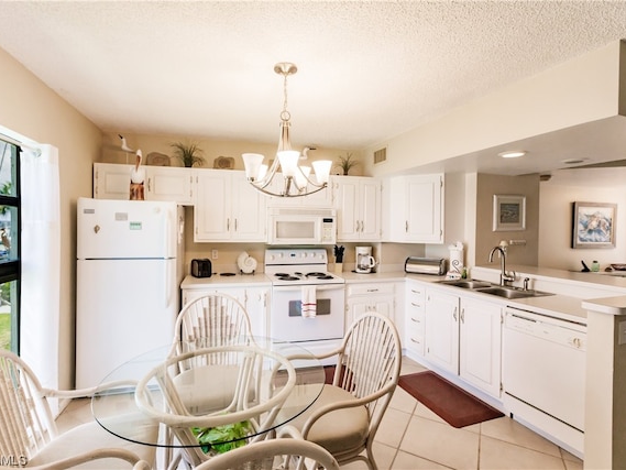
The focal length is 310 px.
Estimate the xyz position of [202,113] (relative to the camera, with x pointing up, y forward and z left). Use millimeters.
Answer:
(1104, 2806, 1006)

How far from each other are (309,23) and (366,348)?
1828 millimetres

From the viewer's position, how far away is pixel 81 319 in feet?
8.40

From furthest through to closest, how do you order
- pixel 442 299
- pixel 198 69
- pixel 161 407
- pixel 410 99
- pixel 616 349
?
pixel 442 299
pixel 410 99
pixel 198 69
pixel 616 349
pixel 161 407

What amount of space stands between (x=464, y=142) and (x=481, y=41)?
102cm

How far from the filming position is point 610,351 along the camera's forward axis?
1.66 metres

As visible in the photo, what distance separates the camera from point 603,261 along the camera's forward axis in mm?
5862

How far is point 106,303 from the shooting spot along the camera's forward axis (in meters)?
2.60

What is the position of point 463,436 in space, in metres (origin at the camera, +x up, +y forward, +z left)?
(-1.43, 2.24, -1.07)

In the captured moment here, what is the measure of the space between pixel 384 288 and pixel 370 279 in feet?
0.66

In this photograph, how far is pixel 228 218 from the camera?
349cm

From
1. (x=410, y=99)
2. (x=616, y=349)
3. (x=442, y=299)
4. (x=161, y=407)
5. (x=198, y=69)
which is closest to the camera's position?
(x=161, y=407)

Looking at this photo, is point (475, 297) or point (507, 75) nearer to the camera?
point (507, 75)

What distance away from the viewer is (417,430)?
90.2 inches

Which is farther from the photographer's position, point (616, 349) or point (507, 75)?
point (507, 75)

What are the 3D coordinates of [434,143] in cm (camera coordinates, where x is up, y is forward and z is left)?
(86, 296, -114)

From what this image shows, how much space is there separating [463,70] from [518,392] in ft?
7.65

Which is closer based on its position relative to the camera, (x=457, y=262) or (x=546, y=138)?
(x=546, y=138)

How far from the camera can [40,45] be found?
5.70 ft

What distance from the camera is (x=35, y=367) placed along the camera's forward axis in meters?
2.09

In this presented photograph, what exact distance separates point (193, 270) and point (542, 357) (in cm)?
324

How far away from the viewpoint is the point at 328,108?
269cm

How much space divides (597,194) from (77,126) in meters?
7.91
